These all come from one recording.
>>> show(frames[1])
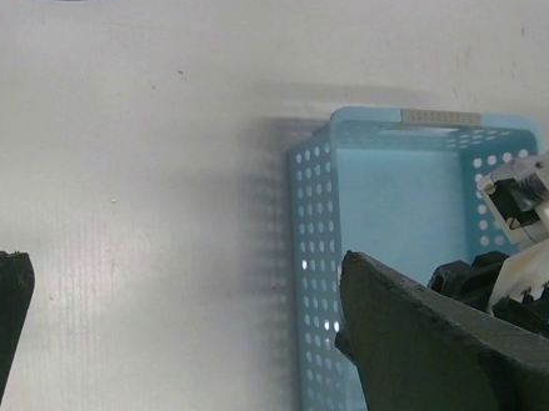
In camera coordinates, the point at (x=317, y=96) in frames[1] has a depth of 50.5 centimetres.
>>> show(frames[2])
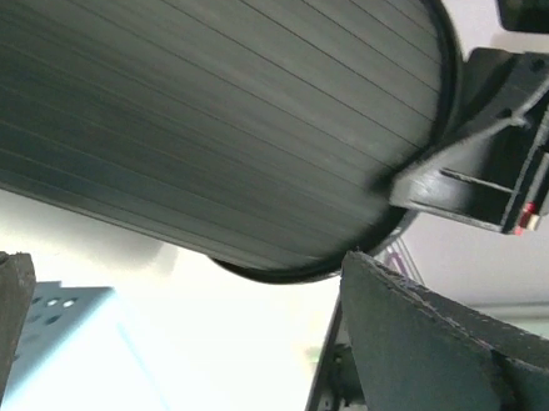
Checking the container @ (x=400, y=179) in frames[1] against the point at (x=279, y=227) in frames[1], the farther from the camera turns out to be the container @ (x=400, y=179) in frames[1].
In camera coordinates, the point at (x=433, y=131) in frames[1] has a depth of 49.4 centimetres.
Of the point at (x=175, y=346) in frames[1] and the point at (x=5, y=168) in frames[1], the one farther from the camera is the point at (x=175, y=346) in frames[1].
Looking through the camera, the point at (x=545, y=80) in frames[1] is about 69.4 centimetres away.
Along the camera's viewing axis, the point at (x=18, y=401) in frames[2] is 21.6 centimetres out.
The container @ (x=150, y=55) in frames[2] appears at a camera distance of 19.6 centimetres.
